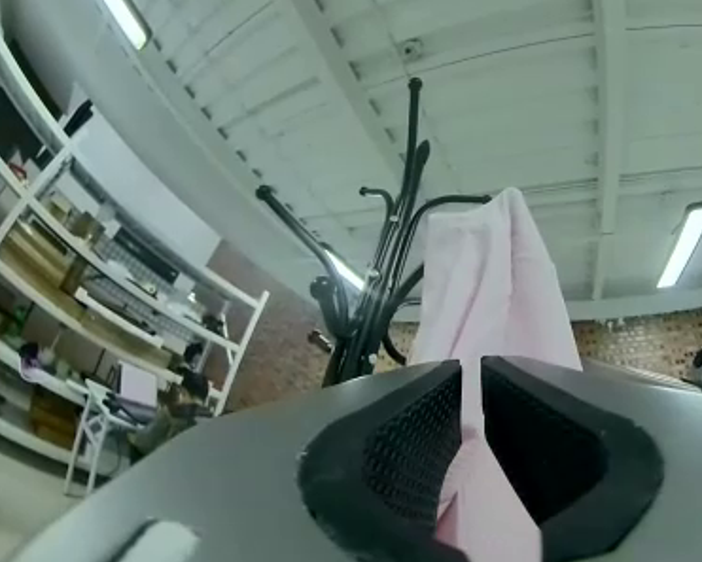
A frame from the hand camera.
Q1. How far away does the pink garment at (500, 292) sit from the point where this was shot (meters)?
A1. 0.181 meters

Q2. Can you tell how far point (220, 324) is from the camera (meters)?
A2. 2.832 meters

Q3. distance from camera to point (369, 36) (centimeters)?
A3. 123.5 centimeters

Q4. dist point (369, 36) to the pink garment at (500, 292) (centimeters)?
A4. 169.0 centimeters

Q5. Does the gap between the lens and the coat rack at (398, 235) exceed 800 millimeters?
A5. No

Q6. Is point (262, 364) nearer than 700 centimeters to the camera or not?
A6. Yes

